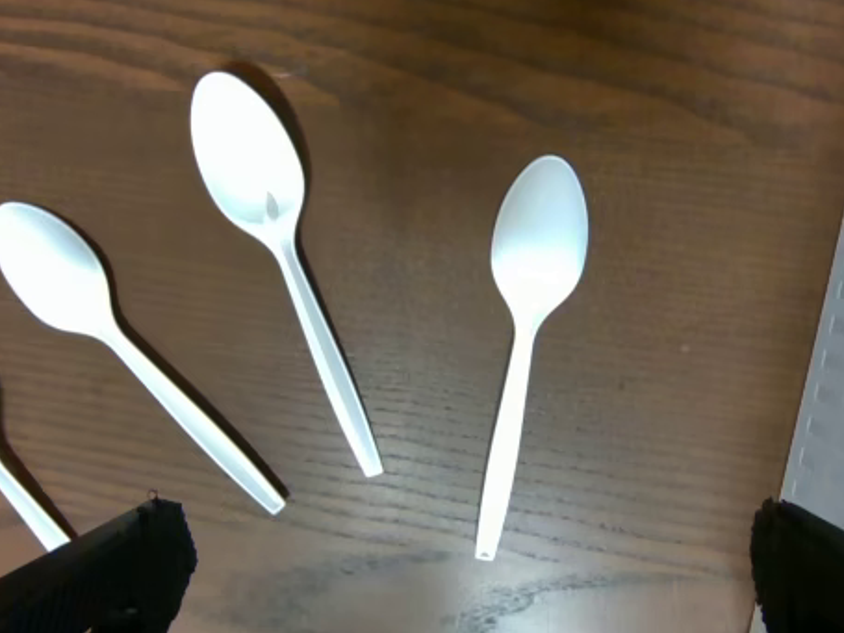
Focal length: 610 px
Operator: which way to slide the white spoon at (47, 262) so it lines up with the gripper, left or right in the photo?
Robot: right
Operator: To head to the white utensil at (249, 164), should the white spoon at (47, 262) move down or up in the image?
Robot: up
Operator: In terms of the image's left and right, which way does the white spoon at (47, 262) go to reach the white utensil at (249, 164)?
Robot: right
